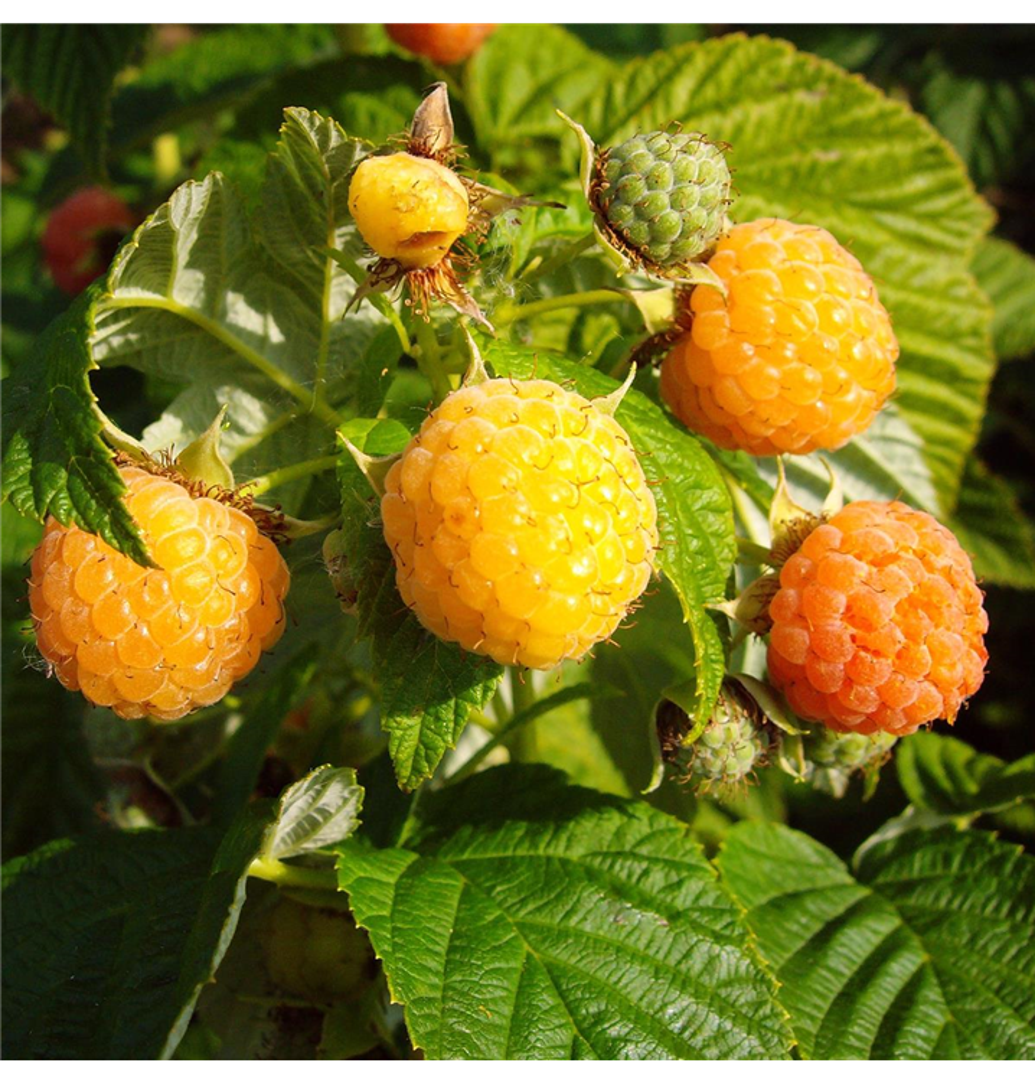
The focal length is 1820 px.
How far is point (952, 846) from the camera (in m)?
0.176
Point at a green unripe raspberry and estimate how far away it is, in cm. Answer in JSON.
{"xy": [665, 195], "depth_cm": 14.4}
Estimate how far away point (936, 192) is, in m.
0.196
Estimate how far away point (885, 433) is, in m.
0.191
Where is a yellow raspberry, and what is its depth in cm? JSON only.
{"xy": [519, 521], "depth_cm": 12.8}
